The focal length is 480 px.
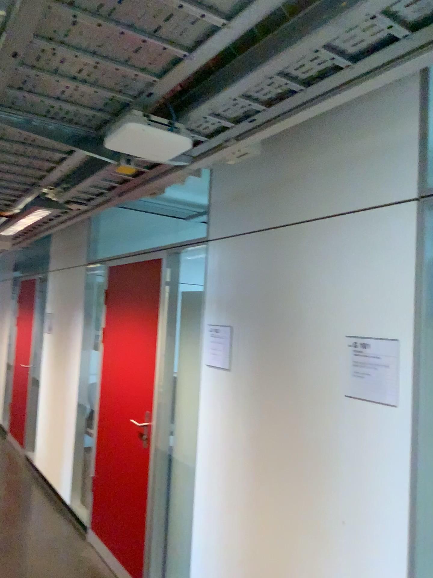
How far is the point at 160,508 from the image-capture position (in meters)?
2.86

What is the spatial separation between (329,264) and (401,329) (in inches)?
15.7

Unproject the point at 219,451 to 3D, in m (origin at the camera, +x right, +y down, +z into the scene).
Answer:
(0.02, 0.82, 2.32)

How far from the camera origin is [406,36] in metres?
0.99

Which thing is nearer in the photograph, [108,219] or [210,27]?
[210,27]

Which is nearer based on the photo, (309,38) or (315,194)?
(309,38)

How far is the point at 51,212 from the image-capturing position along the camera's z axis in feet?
9.27

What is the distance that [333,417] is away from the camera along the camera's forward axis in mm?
1723

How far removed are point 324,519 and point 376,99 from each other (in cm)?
149

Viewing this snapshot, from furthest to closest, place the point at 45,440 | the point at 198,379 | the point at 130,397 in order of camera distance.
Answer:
the point at 45,440, the point at 130,397, the point at 198,379

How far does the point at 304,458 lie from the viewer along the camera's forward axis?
183 centimetres

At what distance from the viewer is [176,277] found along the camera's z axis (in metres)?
2.95

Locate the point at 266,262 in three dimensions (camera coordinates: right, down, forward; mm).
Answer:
(224, -92, 2127)

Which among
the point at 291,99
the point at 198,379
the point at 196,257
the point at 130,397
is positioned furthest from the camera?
the point at 130,397

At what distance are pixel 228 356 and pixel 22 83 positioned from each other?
150 cm

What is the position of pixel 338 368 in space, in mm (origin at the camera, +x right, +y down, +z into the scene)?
(442, 307, 1728)

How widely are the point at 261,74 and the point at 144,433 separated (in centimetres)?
236

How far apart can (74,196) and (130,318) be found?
110cm

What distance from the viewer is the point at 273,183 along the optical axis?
2.12m

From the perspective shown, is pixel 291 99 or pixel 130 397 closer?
pixel 291 99

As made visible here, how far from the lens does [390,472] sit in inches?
59.5

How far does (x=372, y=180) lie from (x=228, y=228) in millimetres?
888

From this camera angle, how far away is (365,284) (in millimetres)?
1655
